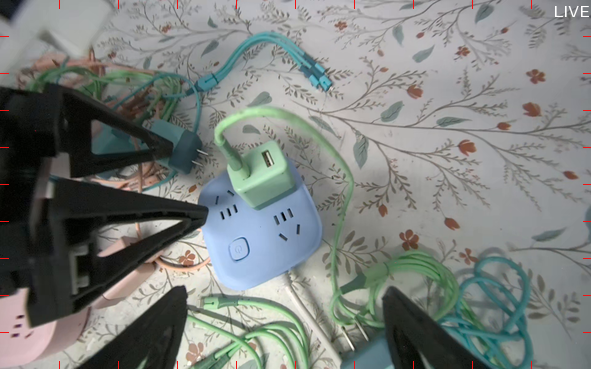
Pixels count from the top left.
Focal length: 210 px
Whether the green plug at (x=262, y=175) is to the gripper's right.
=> Nope
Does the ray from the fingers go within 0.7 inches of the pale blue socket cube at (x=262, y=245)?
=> Nope
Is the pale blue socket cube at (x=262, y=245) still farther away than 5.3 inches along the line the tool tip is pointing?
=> Nope
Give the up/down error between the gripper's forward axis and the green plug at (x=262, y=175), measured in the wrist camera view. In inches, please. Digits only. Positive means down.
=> -1.1
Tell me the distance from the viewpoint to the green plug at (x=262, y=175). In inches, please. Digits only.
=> 5.4
